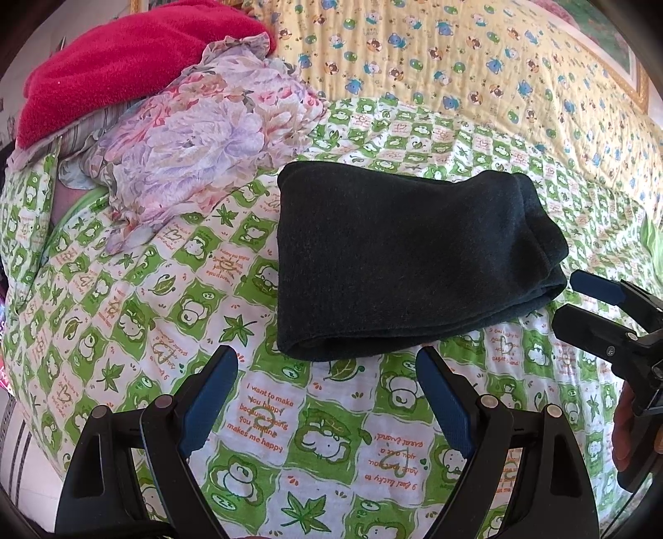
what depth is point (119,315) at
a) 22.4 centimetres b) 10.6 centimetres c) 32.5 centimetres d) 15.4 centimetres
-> d
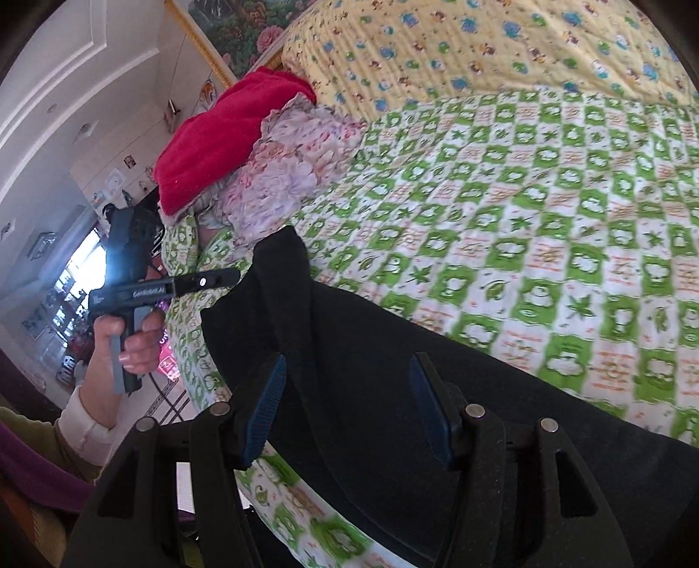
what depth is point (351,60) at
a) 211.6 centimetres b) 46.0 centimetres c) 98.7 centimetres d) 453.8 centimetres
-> b
